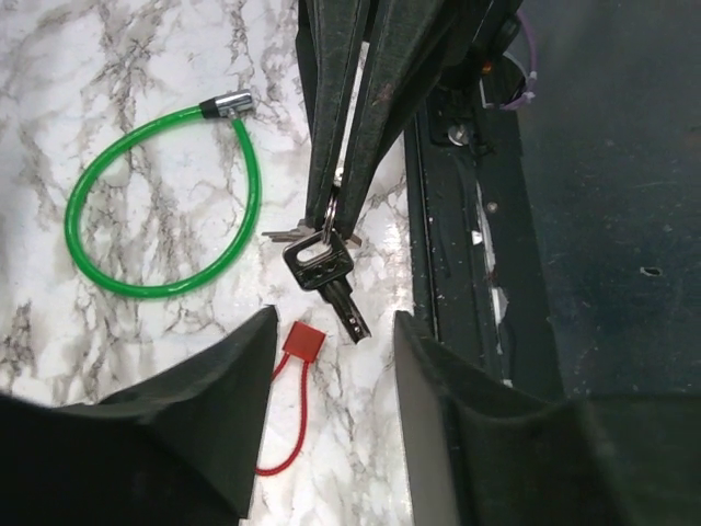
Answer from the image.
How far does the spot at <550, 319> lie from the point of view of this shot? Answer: 45.9 cm, roughly.
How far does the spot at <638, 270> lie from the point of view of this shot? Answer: 48.9 cm, roughly.
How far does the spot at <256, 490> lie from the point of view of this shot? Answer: 37.9 cm, roughly.
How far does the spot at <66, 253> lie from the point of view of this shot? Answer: 42.6 cm, roughly.
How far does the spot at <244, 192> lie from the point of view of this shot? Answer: 46.7 cm, roughly.
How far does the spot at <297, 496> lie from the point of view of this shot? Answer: 38.1 cm, roughly.
